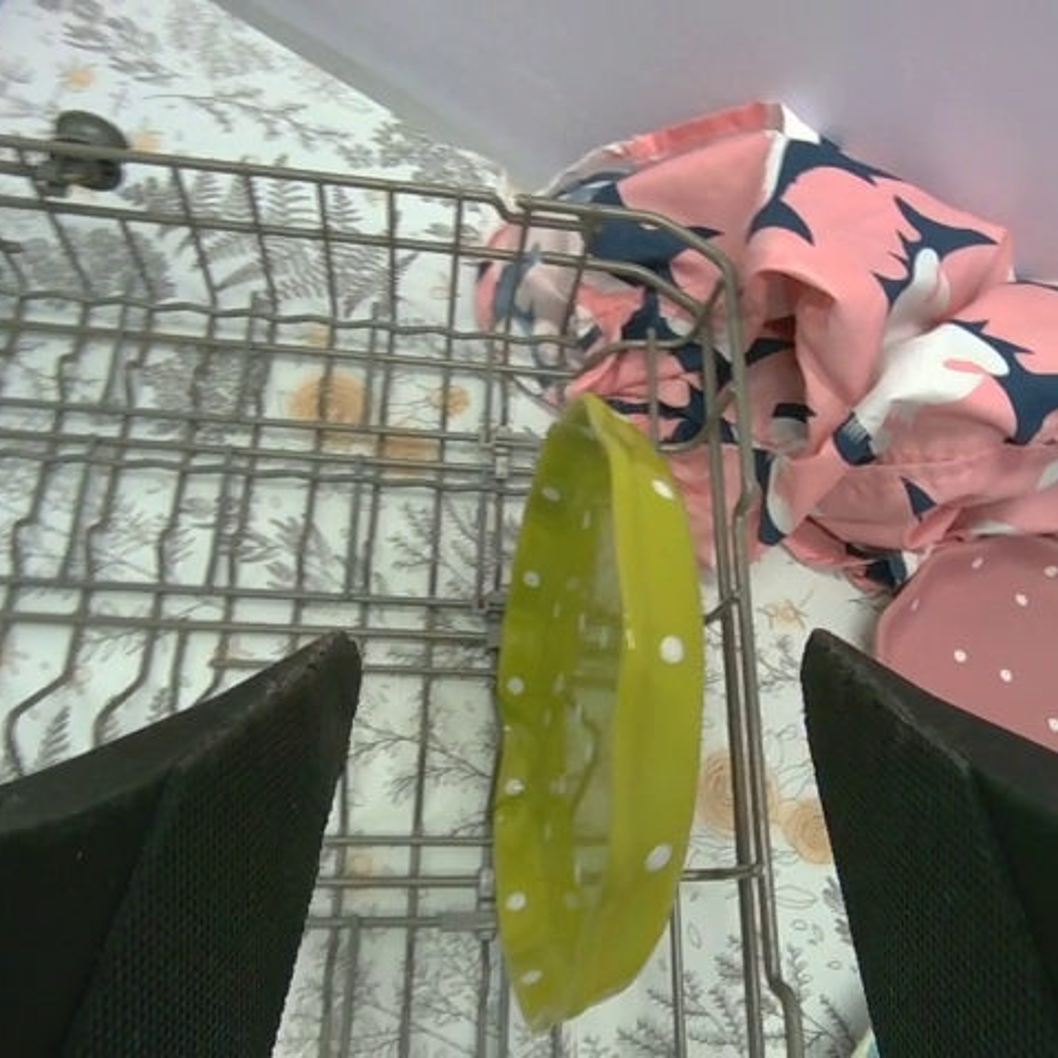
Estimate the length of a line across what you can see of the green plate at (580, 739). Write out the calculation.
Actual size: about 16.2 cm
Edges: (590, 1003), (608, 408)
Apparent size = sqrt((608 - 590)^2 + (1003 - 408)^2) = 595 px
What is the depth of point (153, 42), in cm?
48.9
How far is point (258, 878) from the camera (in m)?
0.104
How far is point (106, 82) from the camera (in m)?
0.472
